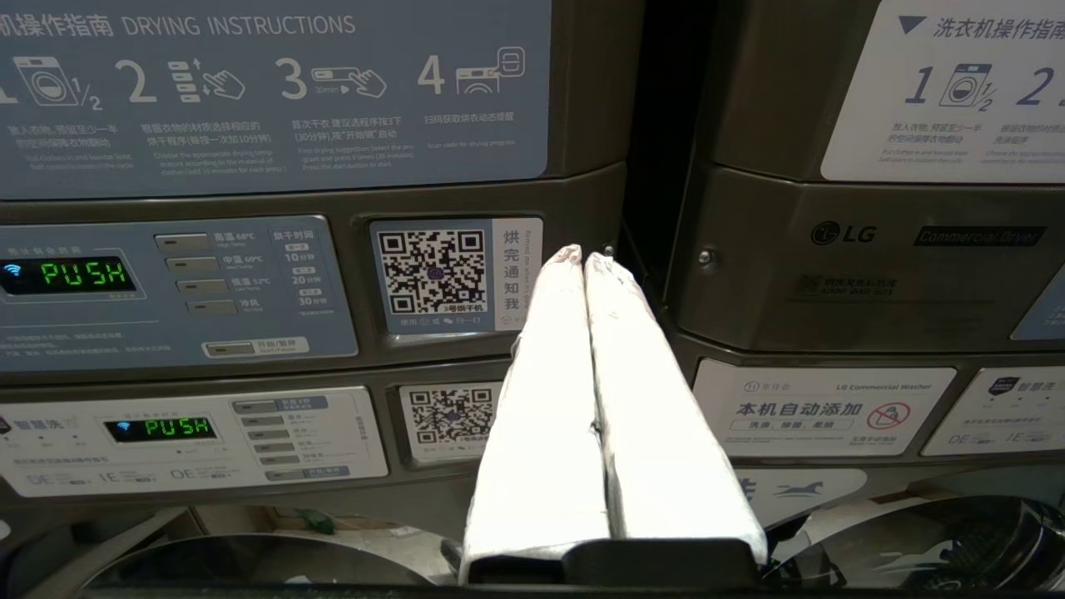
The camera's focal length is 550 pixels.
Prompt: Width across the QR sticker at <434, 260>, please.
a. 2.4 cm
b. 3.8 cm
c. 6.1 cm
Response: c

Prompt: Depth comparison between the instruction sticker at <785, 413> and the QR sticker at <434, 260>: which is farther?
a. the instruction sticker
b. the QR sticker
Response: a

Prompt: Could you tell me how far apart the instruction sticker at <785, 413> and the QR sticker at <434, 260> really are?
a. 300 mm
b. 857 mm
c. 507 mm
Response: a

